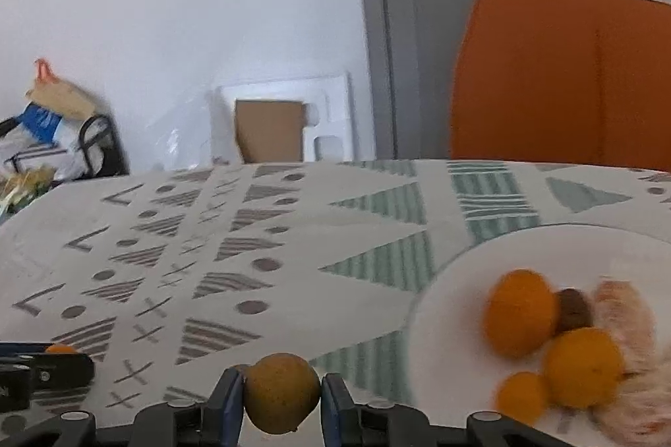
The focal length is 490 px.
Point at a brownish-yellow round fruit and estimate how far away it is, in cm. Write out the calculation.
Pixel: (280, 395)
Edge pixels: (282, 353), (282, 433)
Apparent span = 433 - 353 = 80 px
True span ≈ 2.1 cm
Distance from the camera = focal length × true span / apparent span = 490 × 2.1 / 80 = 12.9 cm
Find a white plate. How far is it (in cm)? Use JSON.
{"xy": [453, 372], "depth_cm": 20.9}
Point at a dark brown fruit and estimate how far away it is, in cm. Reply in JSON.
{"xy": [573, 306], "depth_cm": 22.4}
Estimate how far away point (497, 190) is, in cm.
37.6
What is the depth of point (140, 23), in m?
1.581
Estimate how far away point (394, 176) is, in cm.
42.4
